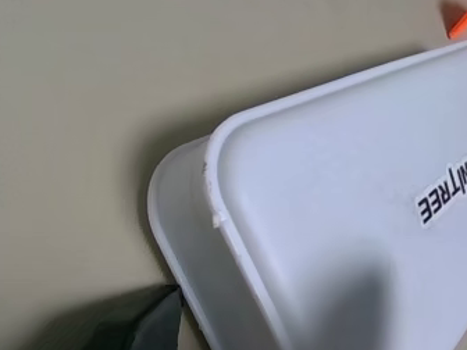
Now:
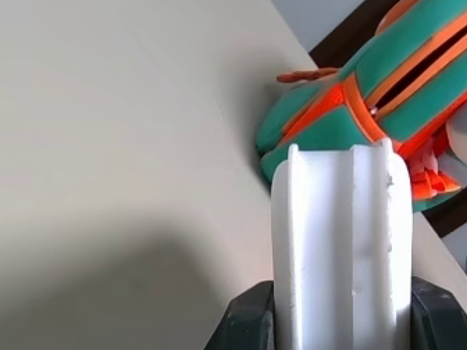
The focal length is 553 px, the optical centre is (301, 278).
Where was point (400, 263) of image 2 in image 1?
moved
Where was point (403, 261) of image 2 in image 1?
moved
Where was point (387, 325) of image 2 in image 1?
moved
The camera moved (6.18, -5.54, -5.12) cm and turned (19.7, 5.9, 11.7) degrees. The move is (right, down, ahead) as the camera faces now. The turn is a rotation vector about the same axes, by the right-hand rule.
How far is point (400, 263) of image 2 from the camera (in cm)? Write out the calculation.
Same point in image 1: it moved, so can't triangulate
Depth ≈ 10.8 cm
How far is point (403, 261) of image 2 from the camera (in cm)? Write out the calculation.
Same point in image 1: it moved, so can't triangulate
Depth ≈ 10.8 cm
